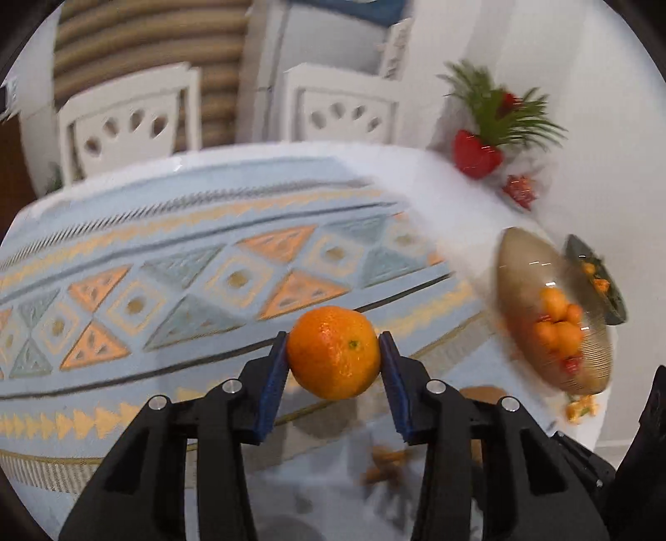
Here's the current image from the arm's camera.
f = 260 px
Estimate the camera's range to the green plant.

Approx. 476 mm

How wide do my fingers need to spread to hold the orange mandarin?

Approx. 39 mm

